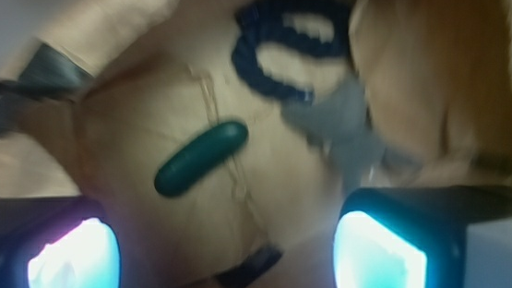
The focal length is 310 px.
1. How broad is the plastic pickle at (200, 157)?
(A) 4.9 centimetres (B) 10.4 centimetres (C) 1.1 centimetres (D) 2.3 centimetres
(D) 2.3 centimetres
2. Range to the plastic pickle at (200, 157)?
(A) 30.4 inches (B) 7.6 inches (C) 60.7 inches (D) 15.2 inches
(B) 7.6 inches
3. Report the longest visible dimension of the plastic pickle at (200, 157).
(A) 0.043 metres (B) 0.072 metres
(B) 0.072 metres
